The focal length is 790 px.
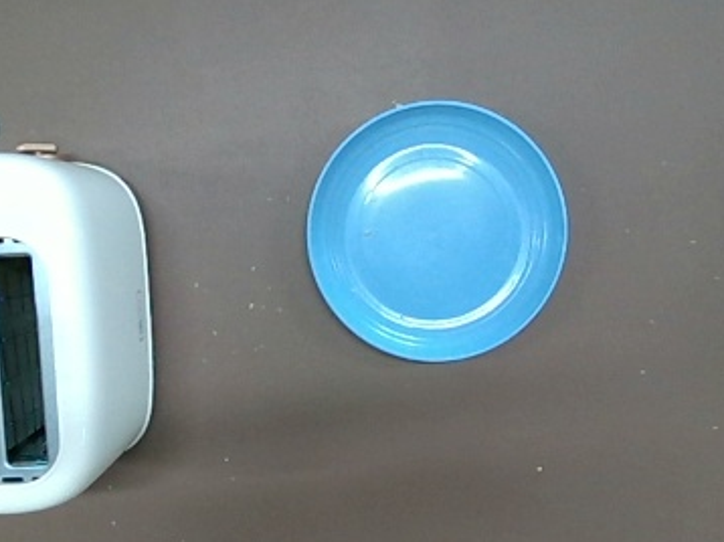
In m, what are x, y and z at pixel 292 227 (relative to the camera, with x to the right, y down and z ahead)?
(-0.056, -0.034, 0.622)

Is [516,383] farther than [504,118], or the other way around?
[516,383]

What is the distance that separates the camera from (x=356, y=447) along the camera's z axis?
63.4cm

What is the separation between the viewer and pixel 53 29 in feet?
1.98

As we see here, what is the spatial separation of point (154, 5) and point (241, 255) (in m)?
0.20

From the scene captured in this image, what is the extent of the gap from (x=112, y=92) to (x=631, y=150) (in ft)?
1.34

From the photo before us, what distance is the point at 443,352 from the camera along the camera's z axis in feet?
2.02

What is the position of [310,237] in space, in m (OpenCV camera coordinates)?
(-0.040, -0.025, 0.597)

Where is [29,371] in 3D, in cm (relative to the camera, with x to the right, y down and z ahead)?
(-22.0, 6.6, 50.4)

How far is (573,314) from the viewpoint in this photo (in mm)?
637

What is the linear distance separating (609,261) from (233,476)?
35.0 centimetres

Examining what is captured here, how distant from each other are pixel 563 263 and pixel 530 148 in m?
0.10

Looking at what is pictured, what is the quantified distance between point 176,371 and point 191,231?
0.11 m

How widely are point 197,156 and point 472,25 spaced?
237mm

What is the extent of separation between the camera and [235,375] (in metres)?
0.63

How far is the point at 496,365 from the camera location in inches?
25.05

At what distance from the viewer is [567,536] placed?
647mm

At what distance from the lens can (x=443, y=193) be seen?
0.62m

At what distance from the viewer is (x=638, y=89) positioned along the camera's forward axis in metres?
0.63
